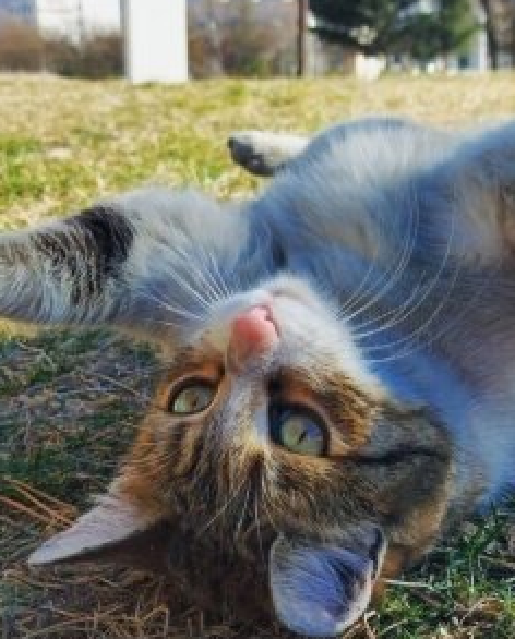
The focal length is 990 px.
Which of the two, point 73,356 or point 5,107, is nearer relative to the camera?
point 73,356

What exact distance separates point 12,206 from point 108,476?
2.49 metres

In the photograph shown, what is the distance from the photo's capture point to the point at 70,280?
243 cm

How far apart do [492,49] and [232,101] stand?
1242 inches

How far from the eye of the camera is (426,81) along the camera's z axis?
12242mm

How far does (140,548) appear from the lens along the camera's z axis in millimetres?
1780

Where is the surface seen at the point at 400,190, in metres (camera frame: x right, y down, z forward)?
(0.36, -0.32, 2.43)

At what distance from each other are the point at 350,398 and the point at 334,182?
0.87 meters

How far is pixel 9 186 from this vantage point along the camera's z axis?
15.5ft

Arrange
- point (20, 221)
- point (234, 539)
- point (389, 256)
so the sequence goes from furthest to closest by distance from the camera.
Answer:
point (20, 221), point (389, 256), point (234, 539)

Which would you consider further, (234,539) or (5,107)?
(5,107)

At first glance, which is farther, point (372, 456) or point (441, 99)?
point (441, 99)

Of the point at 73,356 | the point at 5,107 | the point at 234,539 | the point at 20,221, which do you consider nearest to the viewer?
the point at 234,539

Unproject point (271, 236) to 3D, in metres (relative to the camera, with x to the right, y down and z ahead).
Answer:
(0.04, -0.22, 2.56)

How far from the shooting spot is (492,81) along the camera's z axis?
11630 mm

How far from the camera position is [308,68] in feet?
103

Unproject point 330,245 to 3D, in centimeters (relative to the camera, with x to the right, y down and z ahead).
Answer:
(18, -19, 246)

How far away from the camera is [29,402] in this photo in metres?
2.74

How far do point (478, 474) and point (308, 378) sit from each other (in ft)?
1.39

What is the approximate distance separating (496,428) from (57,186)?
320 cm

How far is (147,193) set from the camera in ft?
8.69

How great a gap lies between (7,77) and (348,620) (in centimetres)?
2200

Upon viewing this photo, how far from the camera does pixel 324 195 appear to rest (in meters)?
2.55
